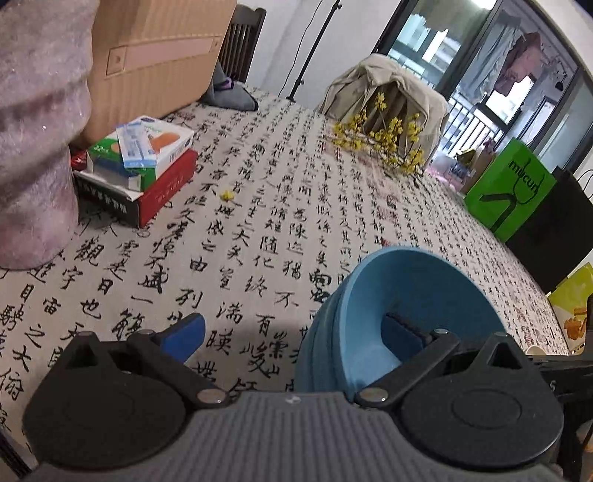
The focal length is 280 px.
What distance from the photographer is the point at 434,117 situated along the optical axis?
1148mm

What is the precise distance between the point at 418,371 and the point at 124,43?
346 mm

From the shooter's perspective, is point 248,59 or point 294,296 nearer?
point 294,296

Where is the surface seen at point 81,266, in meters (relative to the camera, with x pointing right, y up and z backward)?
(-0.181, -0.016, -0.185)

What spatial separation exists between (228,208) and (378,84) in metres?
1.169

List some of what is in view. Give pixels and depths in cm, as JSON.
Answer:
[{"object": "red box", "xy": [166, 188], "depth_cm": 25.8}]

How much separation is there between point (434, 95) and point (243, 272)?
1385 mm

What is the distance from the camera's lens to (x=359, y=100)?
1177mm

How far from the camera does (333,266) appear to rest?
1.026 feet

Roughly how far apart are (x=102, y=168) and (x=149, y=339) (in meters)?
0.196

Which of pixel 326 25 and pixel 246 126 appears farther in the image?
pixel 326 25

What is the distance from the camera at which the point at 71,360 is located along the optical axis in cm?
6.5

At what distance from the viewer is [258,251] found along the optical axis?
0.283m

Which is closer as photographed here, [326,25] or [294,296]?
[294,296]

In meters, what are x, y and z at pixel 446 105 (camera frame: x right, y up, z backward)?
(0.776, 0.720, -1.125)

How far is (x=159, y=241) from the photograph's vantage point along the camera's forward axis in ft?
0.788

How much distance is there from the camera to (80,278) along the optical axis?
0.587 feet

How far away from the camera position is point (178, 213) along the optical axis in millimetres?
271
